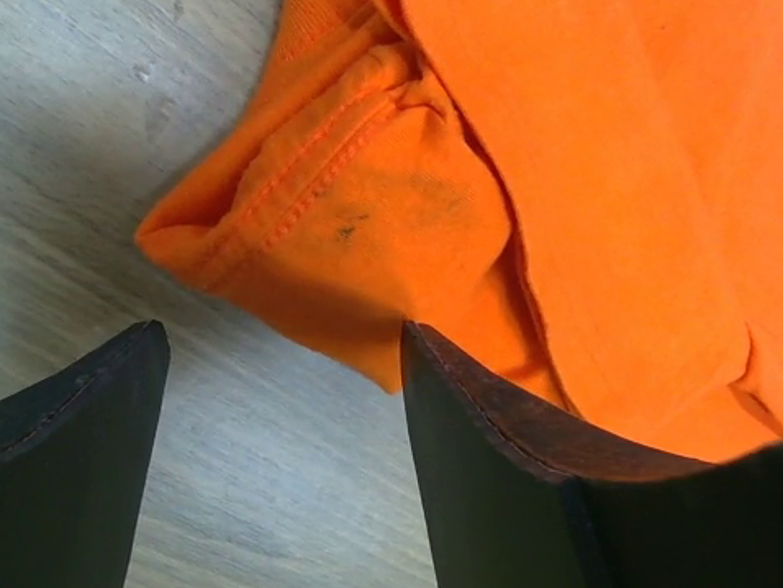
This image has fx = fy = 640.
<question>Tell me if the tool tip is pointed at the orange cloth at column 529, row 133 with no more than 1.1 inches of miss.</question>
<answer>No.</answer>
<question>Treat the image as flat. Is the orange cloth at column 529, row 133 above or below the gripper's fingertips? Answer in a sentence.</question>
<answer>The orange cloth at column 529, row 133 appears above the gripper's fingertips in the image.</answer>
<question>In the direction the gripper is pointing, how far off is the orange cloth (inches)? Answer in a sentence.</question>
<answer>Along the tool axis, the orange cloth sits beyond the tool tip by 1.5 inches.</answer>
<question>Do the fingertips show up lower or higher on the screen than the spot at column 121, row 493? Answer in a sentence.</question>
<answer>The fingertips are higher in the picture.</answer>
